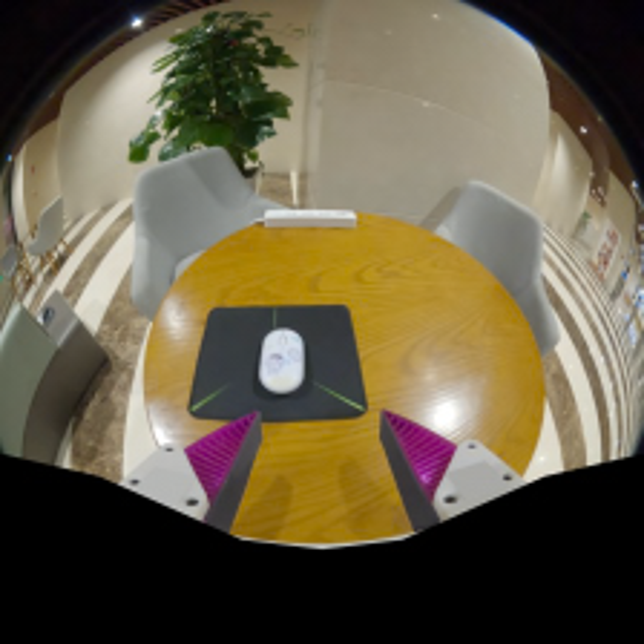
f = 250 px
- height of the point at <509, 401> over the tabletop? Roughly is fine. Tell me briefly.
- It's 0 in up.
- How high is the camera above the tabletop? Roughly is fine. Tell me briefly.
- It's 13 in up.
